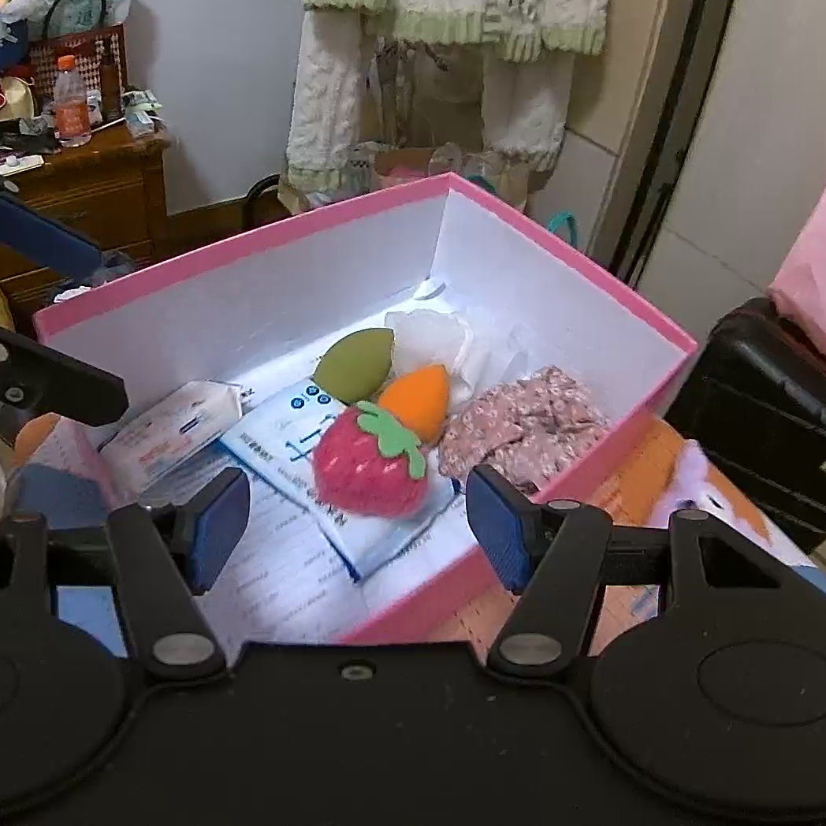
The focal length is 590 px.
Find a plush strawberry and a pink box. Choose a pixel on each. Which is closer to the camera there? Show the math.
Plush strawberry: pixel (366, 461), depth ≈ 27.0 cm
Pink box: pixel (248, 308), depth ≈ 34.0 cm
Compare the depths: 27.0 < 34.0
Answer: plush strawberry
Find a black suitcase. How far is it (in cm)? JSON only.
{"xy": [805, 440], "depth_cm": 61.6}
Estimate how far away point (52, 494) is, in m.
0.301
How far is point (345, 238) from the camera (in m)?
0.358
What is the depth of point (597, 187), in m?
1.109
